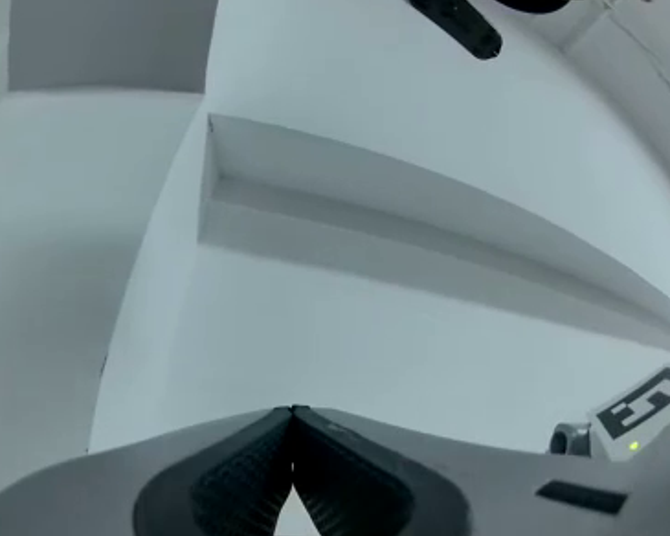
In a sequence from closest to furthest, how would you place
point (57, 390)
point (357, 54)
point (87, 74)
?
1. point (57, 390)
2. point (87, 74)
3. point (357, 54)

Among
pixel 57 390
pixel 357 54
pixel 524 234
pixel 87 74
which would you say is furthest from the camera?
pixel 524 234

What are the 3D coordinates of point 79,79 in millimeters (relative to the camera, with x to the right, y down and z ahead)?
(-361, -289, 257)

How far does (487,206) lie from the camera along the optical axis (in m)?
0.48

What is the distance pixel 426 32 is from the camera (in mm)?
619

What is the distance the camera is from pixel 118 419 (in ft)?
0.70

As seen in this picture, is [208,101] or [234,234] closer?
[208,101]

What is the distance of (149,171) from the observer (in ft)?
0.84

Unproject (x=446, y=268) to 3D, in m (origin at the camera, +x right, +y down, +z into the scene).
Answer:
(0.231, 0.001, 0.567)

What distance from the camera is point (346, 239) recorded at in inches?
20.24

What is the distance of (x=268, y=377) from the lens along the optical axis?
0.40m

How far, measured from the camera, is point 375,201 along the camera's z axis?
52.3cm

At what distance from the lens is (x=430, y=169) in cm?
42.0

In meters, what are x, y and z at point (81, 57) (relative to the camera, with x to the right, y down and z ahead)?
(-0.350, -0.317, 0.242)

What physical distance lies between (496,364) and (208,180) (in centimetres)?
65.8

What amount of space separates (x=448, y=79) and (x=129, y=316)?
2.386 ft

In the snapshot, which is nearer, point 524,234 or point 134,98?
point 134,98

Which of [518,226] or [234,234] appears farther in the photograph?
[518,226]

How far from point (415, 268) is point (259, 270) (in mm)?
297

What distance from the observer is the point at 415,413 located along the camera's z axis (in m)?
0.46

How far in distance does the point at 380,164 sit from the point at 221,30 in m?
0.30

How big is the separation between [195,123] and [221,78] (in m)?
0.11

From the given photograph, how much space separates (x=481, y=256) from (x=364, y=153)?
38.2 centimetres
